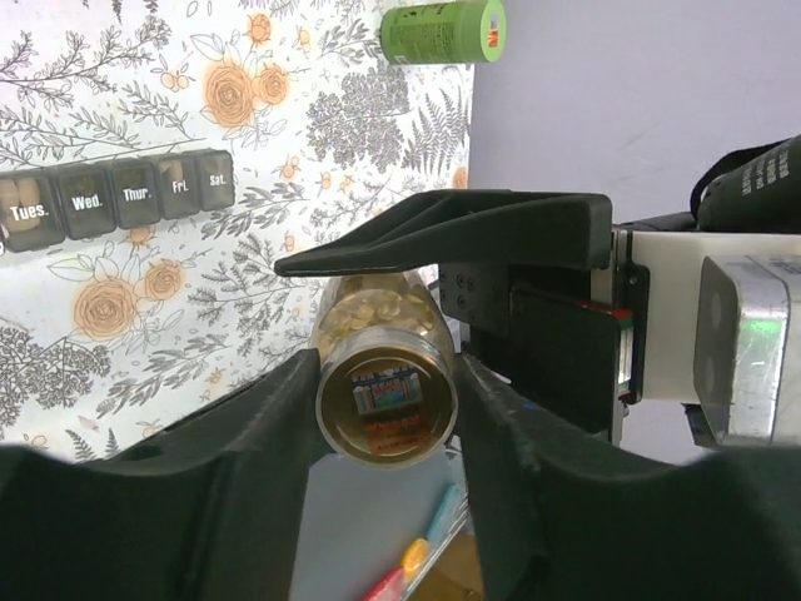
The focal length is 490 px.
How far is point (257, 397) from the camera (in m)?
0.10
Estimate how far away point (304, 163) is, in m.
0.42
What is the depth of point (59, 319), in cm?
29.6
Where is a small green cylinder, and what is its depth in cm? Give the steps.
Pixel: (446, 31)
Edge pixels: (380, 33), (504, 31)
Apparent size = sqrt((504 - 380)^2 + (33 - 31)^2) = 124 px
Real size: about 11.4 cm
Depth = focal length * real size / apparent size = 490 * 11.4 / 124 = 45.0 cm
